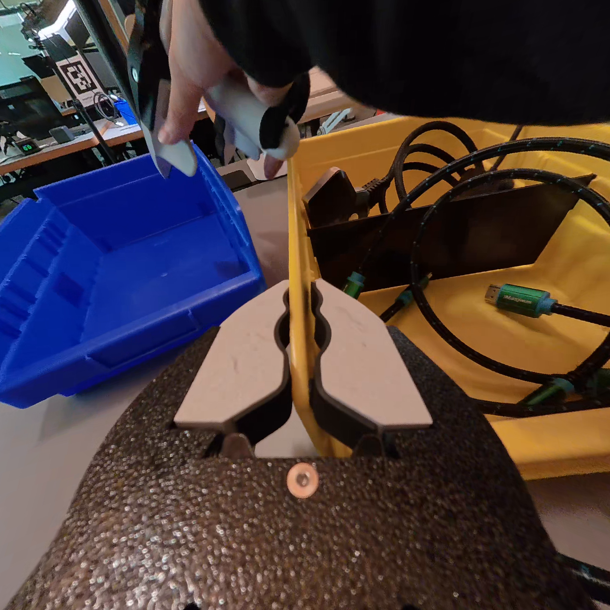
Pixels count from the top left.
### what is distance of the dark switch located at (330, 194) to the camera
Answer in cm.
21.1

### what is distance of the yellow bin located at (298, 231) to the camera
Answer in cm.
15.4

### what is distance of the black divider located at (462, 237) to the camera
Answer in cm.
19.6

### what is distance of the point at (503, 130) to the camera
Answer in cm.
22.4

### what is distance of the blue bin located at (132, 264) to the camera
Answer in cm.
35.9

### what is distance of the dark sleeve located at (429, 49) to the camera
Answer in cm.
6.7

